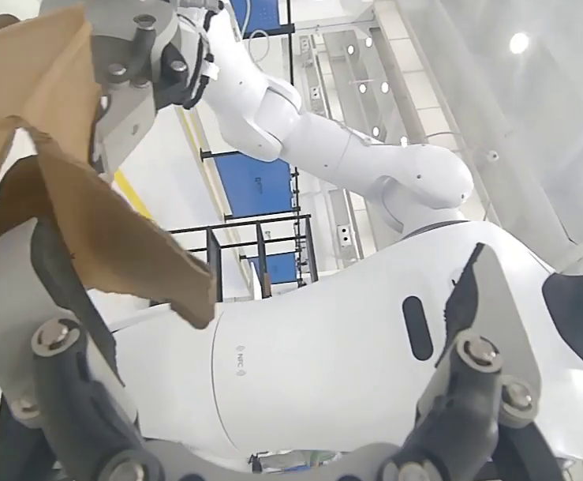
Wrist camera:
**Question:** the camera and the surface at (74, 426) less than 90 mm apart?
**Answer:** yes

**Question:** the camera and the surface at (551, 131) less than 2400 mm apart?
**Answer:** no

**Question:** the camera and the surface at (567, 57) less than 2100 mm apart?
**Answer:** no

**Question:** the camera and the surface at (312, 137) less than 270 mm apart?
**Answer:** no

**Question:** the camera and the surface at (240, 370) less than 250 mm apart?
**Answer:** no

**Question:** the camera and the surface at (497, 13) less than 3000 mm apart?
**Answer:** no

